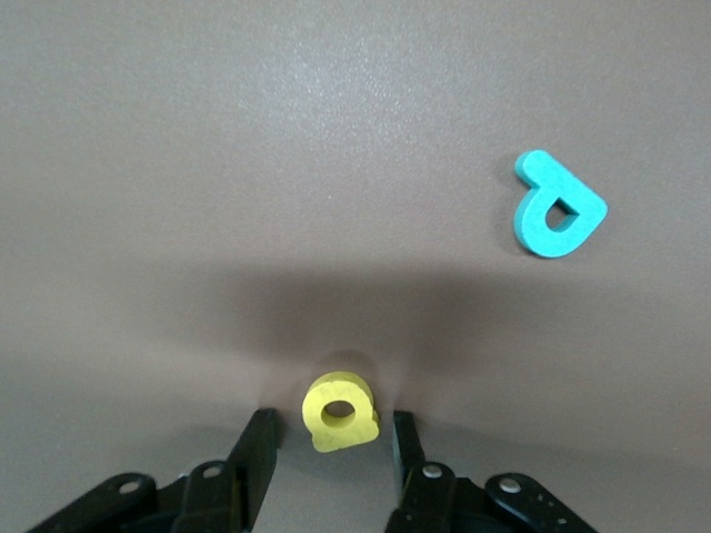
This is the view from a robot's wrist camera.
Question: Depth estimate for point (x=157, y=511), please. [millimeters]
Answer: 107 millimeters from the camera.

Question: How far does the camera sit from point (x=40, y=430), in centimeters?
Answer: Point (x=40, y=430) sits about 15.8 centimeters away.

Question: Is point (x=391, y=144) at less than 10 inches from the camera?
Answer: yes

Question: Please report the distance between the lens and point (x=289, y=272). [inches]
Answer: Estimated at 5.8 inches.

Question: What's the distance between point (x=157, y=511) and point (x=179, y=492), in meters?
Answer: I'd say 0.008 meters.

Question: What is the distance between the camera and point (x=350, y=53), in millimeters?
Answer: Around 135 millimeters.

